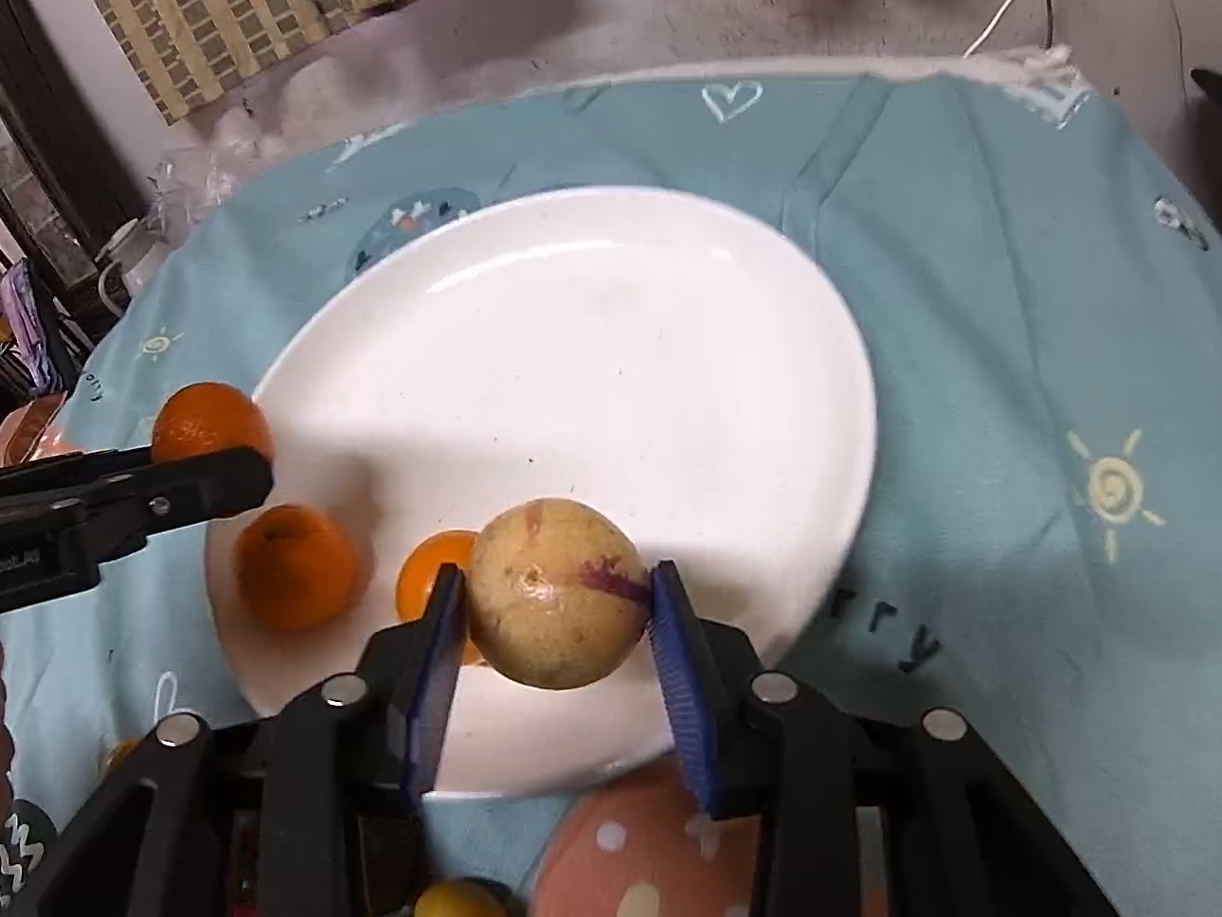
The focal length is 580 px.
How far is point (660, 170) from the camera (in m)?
0.296
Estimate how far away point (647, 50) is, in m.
0.765
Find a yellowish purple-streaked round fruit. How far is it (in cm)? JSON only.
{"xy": [556, 589], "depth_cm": 10.6}
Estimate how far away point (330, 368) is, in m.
0.267
